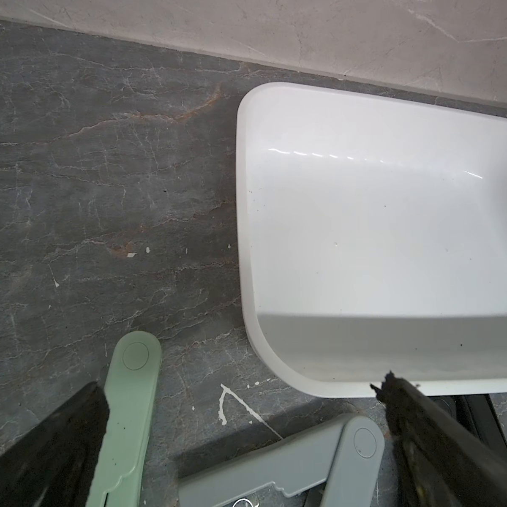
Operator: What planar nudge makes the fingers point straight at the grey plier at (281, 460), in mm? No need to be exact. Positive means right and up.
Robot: +22, -114
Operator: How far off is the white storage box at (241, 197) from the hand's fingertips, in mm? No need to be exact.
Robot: 134
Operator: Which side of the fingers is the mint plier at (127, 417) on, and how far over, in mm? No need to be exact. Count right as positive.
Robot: -74
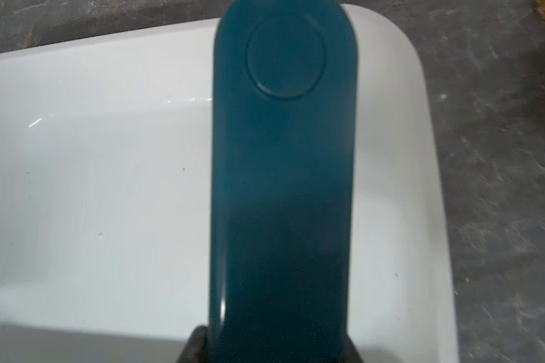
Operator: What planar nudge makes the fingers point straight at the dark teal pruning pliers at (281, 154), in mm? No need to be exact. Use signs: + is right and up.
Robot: +1, +53
